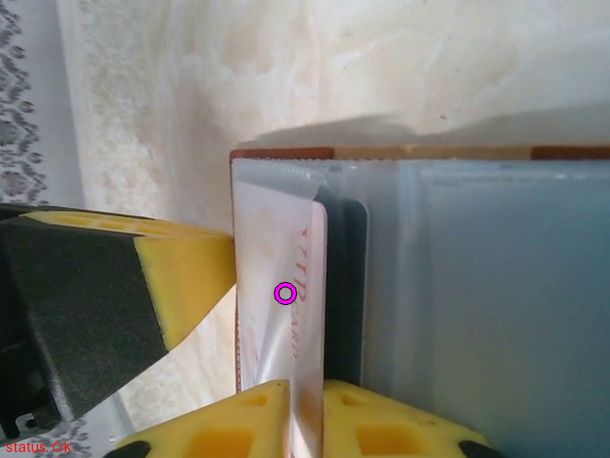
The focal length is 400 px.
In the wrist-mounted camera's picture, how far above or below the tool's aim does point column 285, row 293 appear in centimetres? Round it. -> 2 cm up
